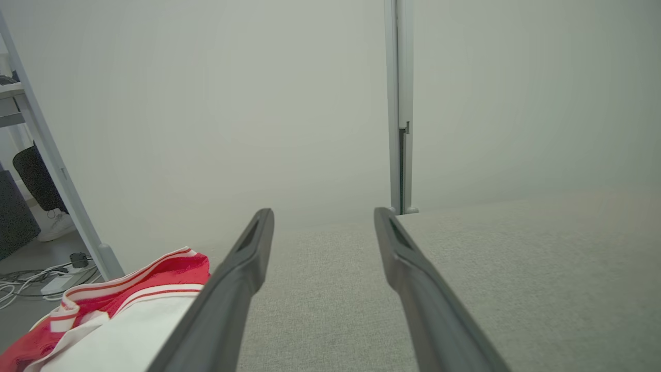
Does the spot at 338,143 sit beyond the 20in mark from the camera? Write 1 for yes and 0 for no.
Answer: 1
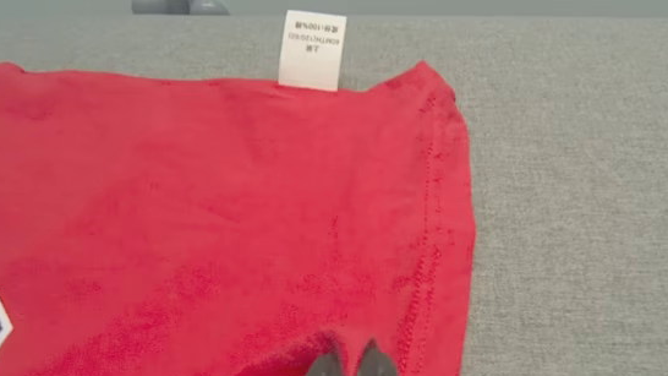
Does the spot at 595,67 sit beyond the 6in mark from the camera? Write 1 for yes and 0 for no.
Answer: 1
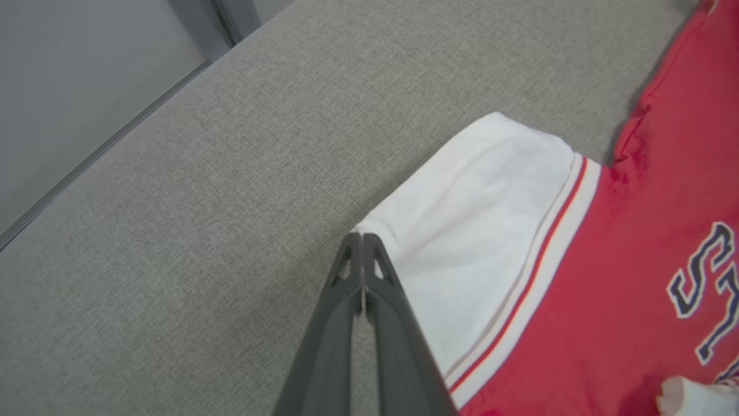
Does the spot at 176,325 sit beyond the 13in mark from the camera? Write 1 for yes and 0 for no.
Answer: 0
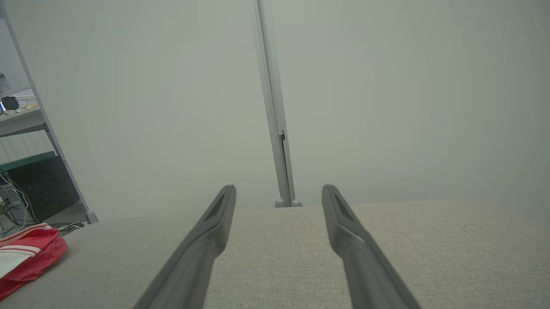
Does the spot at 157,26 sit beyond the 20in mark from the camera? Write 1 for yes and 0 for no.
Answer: 1
